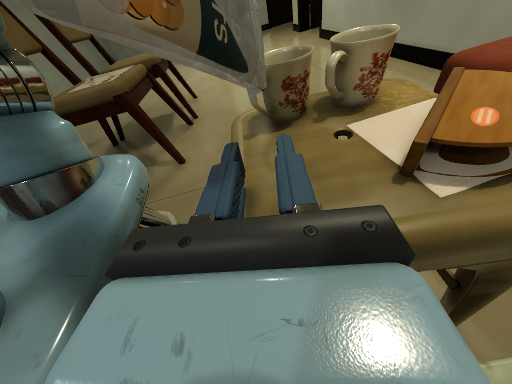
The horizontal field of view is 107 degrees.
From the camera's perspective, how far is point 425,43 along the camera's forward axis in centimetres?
135.2

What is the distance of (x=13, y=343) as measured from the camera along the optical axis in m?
0.19

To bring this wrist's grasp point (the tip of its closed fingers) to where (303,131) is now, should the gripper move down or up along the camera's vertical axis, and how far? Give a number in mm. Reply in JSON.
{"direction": "up", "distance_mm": 69}

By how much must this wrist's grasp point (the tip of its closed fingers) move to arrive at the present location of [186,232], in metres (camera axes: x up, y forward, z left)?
(-0.044, -0.080, 0.029)

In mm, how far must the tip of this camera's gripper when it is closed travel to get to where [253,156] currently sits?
144

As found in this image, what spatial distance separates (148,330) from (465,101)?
0.32 m

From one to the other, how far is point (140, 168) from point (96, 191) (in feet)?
0.30

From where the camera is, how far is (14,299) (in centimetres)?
21.8

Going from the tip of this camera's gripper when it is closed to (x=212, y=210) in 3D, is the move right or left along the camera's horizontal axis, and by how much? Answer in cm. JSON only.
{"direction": "left", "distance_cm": 2.4}

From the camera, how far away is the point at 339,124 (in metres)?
0.30

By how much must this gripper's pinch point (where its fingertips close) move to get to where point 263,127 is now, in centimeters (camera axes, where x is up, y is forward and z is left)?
(8.8, 19.7, -1.1)

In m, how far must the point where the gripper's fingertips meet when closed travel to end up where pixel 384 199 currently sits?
0.14

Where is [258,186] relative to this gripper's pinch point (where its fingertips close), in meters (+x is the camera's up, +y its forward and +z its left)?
(-0.022, 0.094, 0.000)

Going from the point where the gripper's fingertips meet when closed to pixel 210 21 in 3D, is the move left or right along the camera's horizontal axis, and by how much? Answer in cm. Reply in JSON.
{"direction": "left", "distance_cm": 2.5}

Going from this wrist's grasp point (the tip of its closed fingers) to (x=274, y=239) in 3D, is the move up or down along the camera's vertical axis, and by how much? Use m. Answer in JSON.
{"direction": "down", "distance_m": 0.045}

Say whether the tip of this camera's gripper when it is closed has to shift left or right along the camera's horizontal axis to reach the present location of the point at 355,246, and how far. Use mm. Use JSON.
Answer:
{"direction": "right", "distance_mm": 25}

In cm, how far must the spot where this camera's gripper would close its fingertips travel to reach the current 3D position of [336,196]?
10.8

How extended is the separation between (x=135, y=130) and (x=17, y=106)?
5.265ft

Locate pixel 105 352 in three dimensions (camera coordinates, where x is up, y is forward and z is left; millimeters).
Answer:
(-38, 45, 36)

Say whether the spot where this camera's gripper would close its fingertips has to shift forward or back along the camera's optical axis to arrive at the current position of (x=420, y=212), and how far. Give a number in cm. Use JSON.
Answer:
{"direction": "forward", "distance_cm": 2.6}
